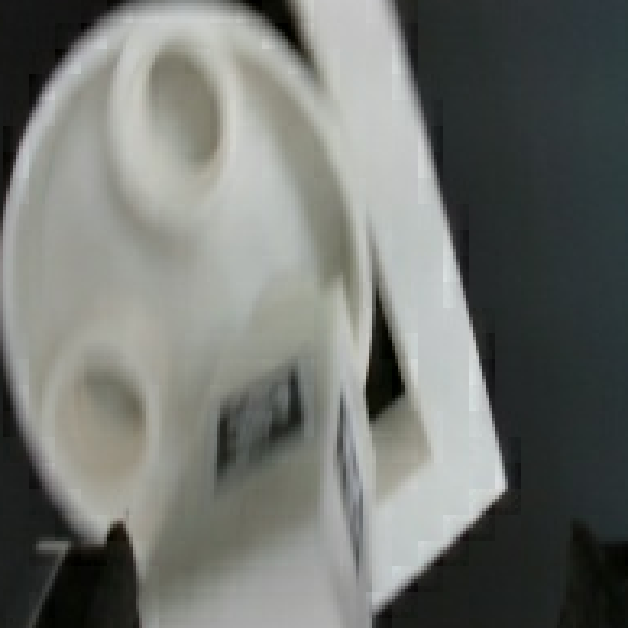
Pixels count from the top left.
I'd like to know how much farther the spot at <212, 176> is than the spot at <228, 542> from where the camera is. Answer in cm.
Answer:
How much farther the spot at <212, 176> is than the spot at <228, 542> from the camera: 6.1 cm.
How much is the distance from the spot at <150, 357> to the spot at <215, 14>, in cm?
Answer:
The spot at <215, 14> lies at a distance from the spot at <150, 357> of about 6.6 cm.
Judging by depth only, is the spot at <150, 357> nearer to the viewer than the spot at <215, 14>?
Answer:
no
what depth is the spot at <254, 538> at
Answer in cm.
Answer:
The camera is separated from the spot at <254, 538> by 9.2 cm.
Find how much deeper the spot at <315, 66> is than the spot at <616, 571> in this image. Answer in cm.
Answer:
Relative to the camera, the spot at <315, 66> is deeper than the spot at <616, 571> by 5.9 cm.
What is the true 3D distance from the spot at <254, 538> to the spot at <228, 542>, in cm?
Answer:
Between the spot at <254, 538> and the spot at <228, 542>, the distance is 0.6 cm.
